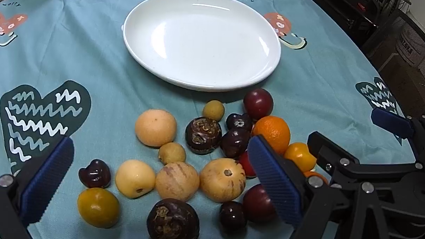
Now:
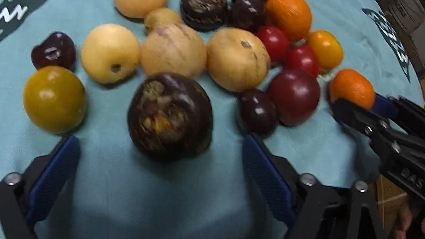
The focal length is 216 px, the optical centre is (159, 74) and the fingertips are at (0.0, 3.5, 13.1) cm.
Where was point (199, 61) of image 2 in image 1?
[193, 189]
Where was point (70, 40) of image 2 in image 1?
[106, 167]
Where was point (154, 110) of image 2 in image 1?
[162, 222]
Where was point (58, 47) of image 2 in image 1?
[98, 172]
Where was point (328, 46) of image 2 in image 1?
[301, 157]
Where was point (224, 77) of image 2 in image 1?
[211, 195]
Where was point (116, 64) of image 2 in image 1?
[139, 188]
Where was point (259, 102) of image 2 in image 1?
[233, 211]
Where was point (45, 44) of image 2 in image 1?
[88, 168]
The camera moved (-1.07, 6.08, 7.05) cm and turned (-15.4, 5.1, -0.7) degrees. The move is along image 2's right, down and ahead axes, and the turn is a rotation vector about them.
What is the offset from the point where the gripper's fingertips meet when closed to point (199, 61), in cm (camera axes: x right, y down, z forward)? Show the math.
Match in image 1: (193, 189)
Lens distortion: too large to triangulate
Depth ≈ 12.4 cm
Right of the camera = (x − centre x) × depth / focal length = (199 − 159) × 12.4 / 216 = 2.3 cm
Down from the camera = (y − centre y) × depth / focal length = (61 − 74) × 12.4 / 216 = -0.7 cm
Offset = (right, down, depth) − fingertips = (2.3, -0.7, 12.4) − (0.0, 3.5, 13.1) = (2.3, -4.2, -0.7) cm
Between the fingers? no
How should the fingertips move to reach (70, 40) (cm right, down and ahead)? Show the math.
Match in image 1: (106, 167)
Lens distortion: too large to triangulate
Depth ≈ 13.9 cm
Right of the camera ≈ -6.2 cm
Down from the camera ≈ -2.3 cm
Offset = (right, down, depth) − fingertips = (-6.2, -2.3, 13.9) − (0.0, 3.5, 13.1) = (-6.2, -5.8, 0.8) cm
Between the fingers? no
